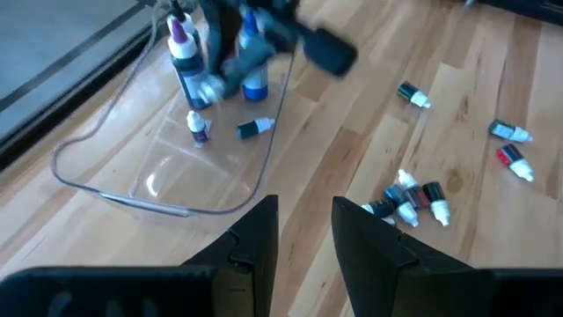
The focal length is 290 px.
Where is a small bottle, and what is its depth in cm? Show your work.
Location: (507, 131)
Edge pixels: (490, 125), (532, 139)
Size in pixels = √((532 - 490)² + (139 - 125)²) = 44 px
True size ≈ 5.4 cm
Distance = focal length · true size / size in pixels = 290 · 5.4 / 44 = 35.6 cm
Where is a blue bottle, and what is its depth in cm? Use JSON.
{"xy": [251, 92], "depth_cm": 38.0}
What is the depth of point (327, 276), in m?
0.286
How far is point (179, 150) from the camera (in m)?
0.356
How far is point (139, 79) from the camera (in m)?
0.414
